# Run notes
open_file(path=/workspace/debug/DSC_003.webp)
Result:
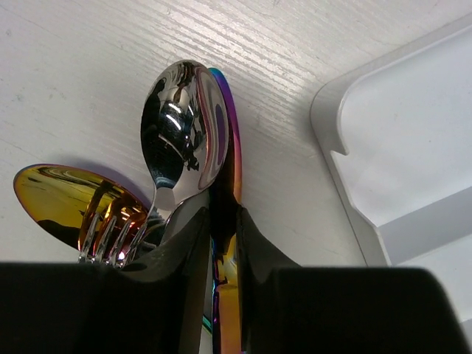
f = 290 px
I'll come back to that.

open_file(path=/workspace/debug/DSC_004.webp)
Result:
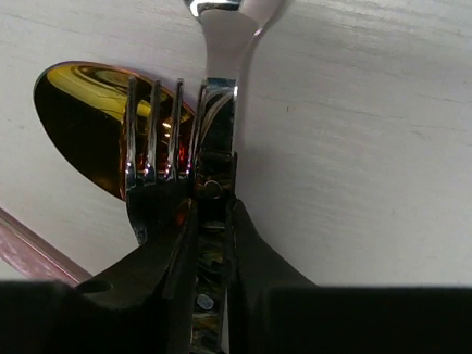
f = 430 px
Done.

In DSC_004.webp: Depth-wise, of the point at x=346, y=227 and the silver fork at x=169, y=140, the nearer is the silver fork at x=169, y=140.
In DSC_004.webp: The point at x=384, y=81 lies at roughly 138 mm from the camera.
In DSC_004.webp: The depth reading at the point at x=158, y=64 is 142 mm.
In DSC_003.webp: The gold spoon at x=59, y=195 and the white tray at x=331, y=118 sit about 115 mm from each other.
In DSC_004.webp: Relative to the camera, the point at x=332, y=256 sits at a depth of 163 mm.
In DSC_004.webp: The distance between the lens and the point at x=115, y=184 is 142 mm.
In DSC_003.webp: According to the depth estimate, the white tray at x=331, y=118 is 108 mm from the camera.
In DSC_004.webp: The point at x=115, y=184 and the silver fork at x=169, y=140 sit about 24 mm from each other.
